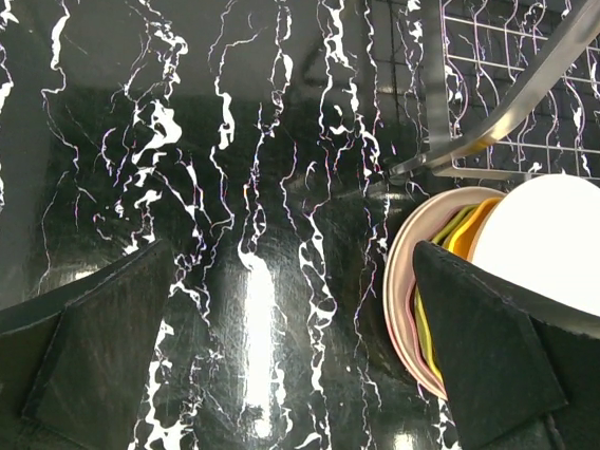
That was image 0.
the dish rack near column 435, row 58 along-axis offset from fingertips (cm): 24.9
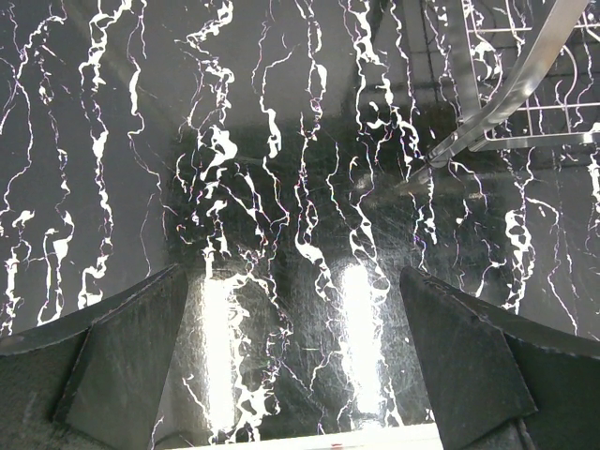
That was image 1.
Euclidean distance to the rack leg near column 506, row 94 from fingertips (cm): 20.2
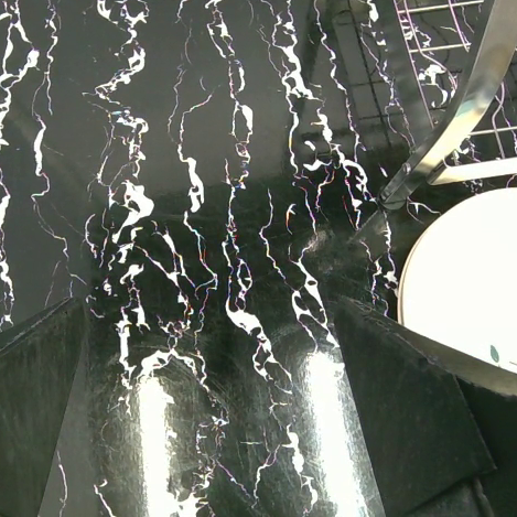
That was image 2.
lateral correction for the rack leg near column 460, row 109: right
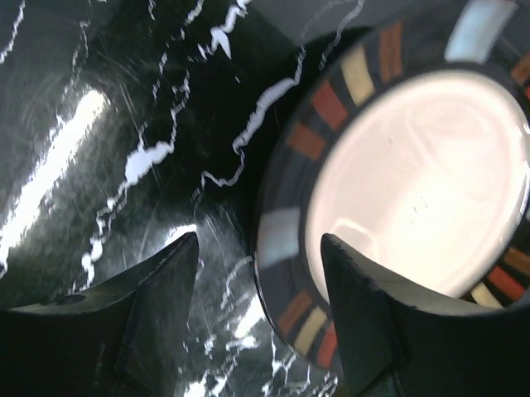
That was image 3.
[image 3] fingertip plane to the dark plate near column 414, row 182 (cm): 4.8
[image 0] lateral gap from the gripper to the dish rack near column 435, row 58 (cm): right by 11.9
